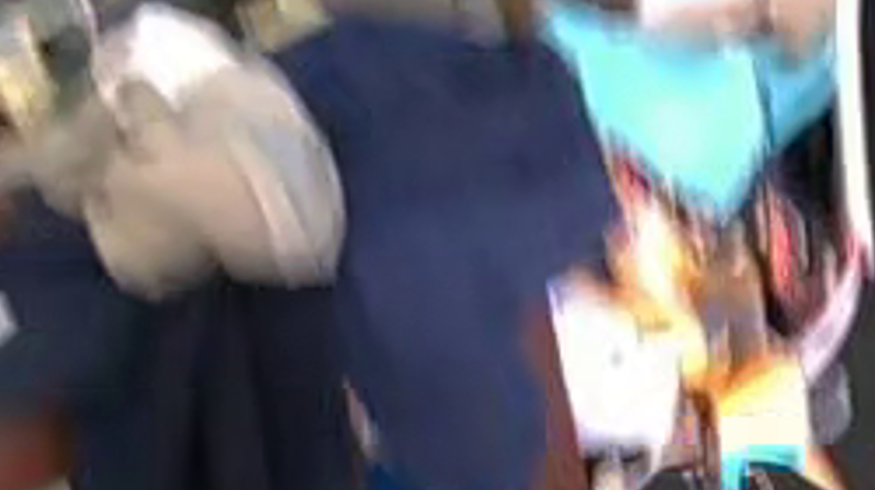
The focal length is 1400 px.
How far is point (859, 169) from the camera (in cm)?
101.2
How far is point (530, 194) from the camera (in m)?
0.78
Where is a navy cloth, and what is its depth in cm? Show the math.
Pixel: (435, 323)
Edge pixels: (426, 27), (524, 489)
Size in the image = √((524 - 426)² + (489 - 27)²) = 472 px
True size ≈ 26.8 cm
Depth = focal length × true size / size in the image = 1400 × 26.8 / 472 = 79.5 cm
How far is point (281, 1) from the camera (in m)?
1.08
